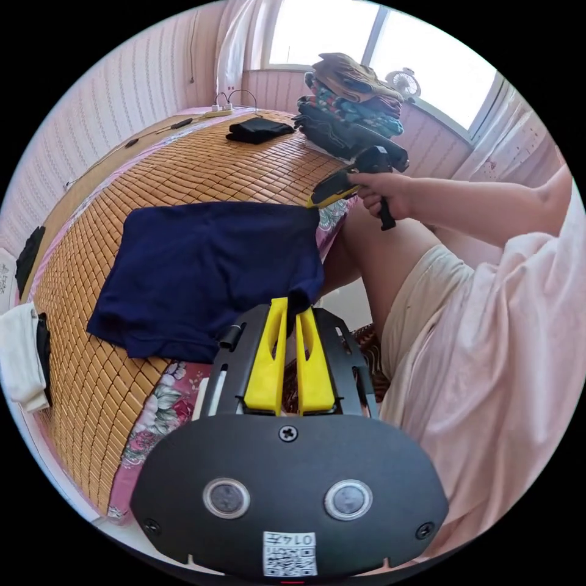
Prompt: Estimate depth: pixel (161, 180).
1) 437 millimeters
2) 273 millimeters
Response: 1

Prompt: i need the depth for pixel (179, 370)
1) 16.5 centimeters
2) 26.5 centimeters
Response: 2

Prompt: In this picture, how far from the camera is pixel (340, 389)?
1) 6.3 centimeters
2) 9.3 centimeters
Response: 1

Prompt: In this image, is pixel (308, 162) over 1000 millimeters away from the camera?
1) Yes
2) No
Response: 2

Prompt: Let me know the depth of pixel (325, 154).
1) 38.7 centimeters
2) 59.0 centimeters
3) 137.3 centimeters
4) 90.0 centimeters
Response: 2

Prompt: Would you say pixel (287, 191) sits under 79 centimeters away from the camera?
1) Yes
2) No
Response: 1

